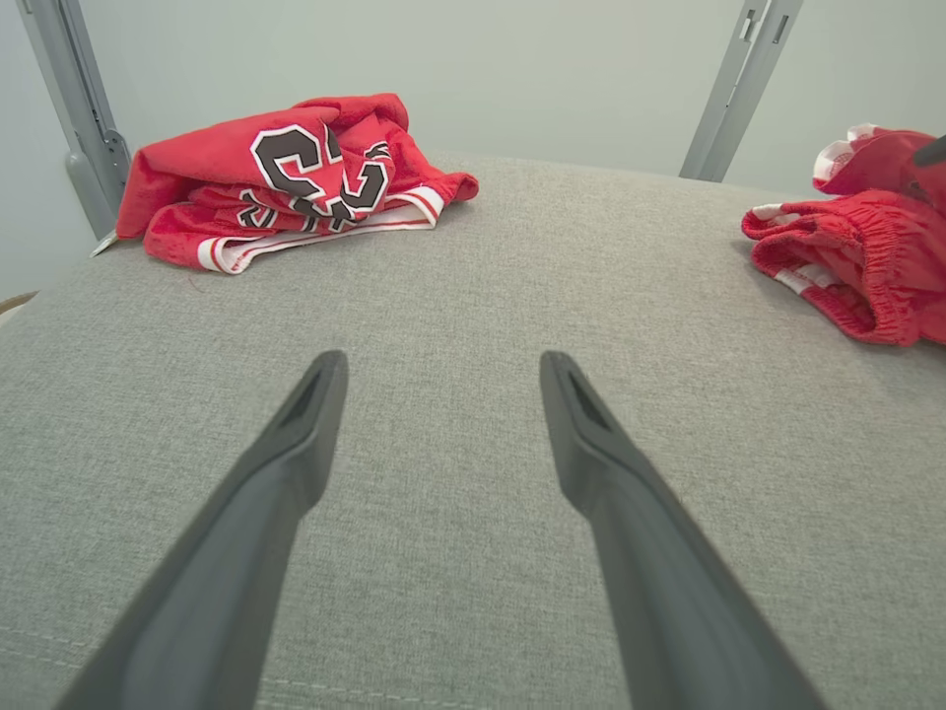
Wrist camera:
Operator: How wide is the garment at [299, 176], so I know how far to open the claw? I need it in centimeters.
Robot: 8.4
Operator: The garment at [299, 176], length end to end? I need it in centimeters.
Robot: 21.9
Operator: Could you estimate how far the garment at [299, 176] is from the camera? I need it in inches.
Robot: 11.8
